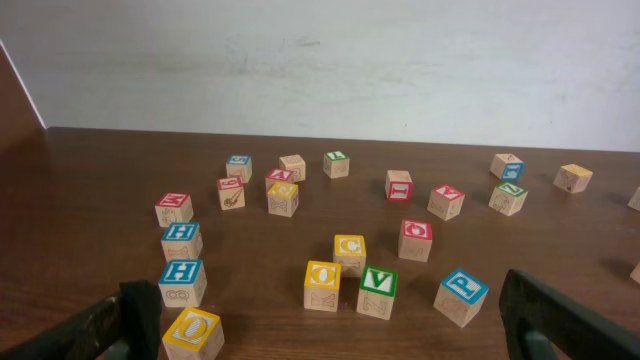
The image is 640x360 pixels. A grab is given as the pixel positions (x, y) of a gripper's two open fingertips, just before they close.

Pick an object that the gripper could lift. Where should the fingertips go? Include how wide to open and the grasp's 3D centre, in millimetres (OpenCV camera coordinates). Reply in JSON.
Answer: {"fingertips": [[483, 195], [518, 217]], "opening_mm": 55, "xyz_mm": [240, 34, 432]}

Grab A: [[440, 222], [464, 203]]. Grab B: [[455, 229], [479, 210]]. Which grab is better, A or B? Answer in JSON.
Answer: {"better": "A", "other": "misses"}

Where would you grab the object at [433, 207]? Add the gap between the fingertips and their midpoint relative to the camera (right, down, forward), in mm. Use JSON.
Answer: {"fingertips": [[427, 201], [462, 215]], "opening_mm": 48, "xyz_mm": [162, 36, 424]}

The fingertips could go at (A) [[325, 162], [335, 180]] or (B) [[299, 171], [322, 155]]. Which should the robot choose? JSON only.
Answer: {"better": "A", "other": "misses"}

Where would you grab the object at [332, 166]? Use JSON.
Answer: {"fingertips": [[317, 168], [355, 170]]}

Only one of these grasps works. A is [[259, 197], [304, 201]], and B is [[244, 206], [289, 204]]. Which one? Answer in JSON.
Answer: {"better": "A", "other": "finger_hits_object"}

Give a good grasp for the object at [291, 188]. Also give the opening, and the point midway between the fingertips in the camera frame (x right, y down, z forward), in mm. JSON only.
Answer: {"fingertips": [[260, 199], [302, 196]], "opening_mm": 56, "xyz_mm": [-51, 23, 433]}

